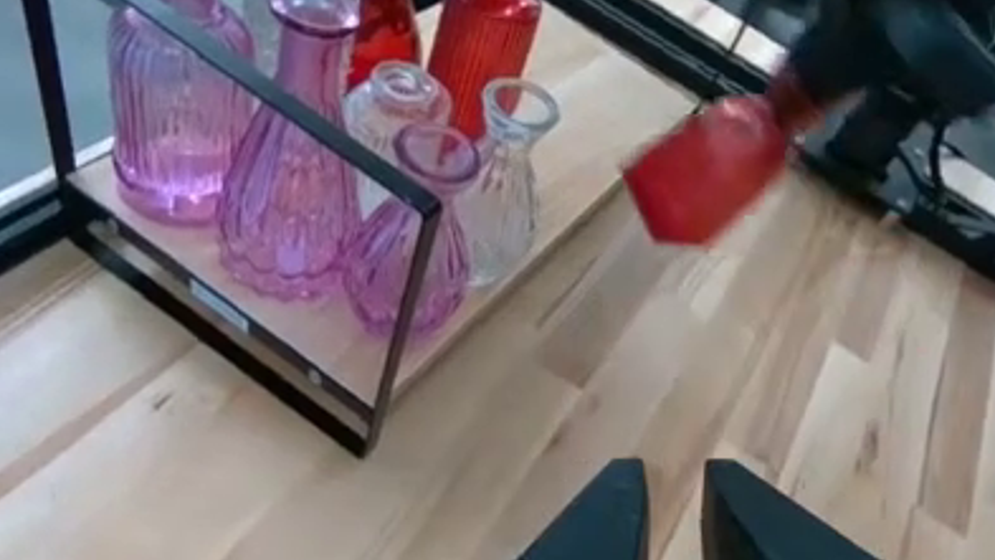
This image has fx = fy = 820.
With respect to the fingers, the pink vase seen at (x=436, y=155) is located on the left.
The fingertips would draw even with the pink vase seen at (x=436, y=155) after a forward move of 25.8 cm.
